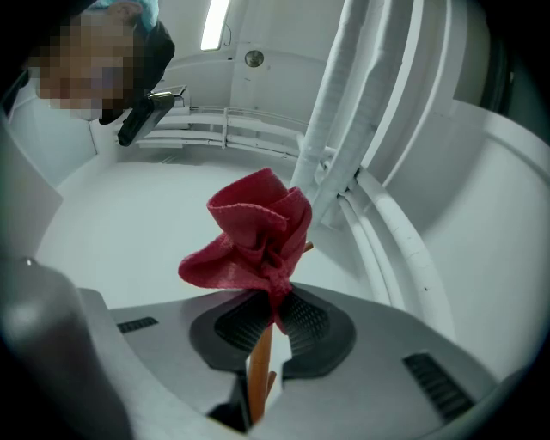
- How much further away from here is pixel (x=299, y=269) than pixel (x=178, y=295)?
- about 10.0 inches
- hey which is further back, pixel (x=319, y=137) or pixel (x=369, y=270)
- pixel (x=319, y=137)
- Compute the norm of the vector from pixel (x=299, y=269) to pixel (x=319, y=137).
- about 28.4 inches
- Is pixel (x=191, y=291) farther from the camera than pixel (x=159, y=169), or is it the other way around?
- pixel (x=159, y=169)
- the depth at pixel (x=381, y=161)?
- about 24.2 inches
- What's the straight distance from pixel (x=178, y=295) over to pixel (x=381, y=161)?
- about 51.9 inches
- I'm wondering how far pixel (x=191, y=291) is from pixel (x=369, y=270).
- about 31.9 inches
